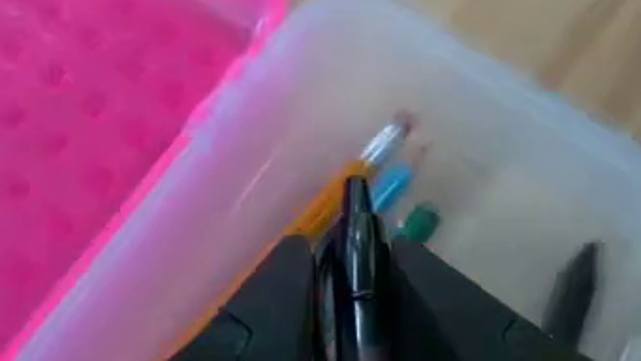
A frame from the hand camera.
Can you tell me which is farther away, the dark pen located at (x=359, y=314) or the point at (x=269, y=194)?
=> The point at (x=269, y=194)
The point at (x=269, y=194) and the dark pen located at (x=359, y=314): distance? Roughly is fine.
=> 10 cm
Estimate how far from the lens the point at (x=399, y=343) is. Roughly is fine.
=> 9 cm
Tell me the distance from the camera to the point at (x=339, y=158). Roughly is fine.
=> 19 cm
From the camera, how far is the point at (x=469, y=164)? Roughly is fine.
=> 19 cm
quick check: the point at (x=271, y=23) or the point at (x=59, y=202) closer to cam?
=> The point at (x=59, y=202)
What's the distance from my viewpoint to the point at (x=333, y=8)? Roughly is fine.
=> 21 cm
